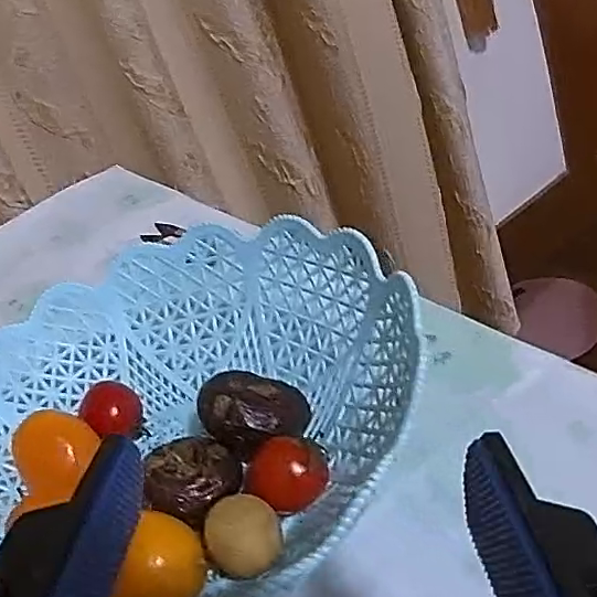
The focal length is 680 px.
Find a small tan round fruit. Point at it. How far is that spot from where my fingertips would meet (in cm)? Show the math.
Where the fingertips would meet: pixel (302, 464), depth ≈ 12.9 cm
Small tan round fruit: pixel (244, 535), depth ≈ 20.3 cm
Forward = object depth - fingertip depth = 20.3 - 12.9 = 7.4 cm
Right of the fingertips ≈ -1.7 cm
Down from the fingertips ≈ 4.5 cm
Distance = √(forward² + right² + down²) = √(7.4² + (-1.7)² + 4.5²) = 8.8 cm
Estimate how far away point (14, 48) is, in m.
0.778
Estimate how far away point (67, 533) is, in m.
0.092
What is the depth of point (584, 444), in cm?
21.3
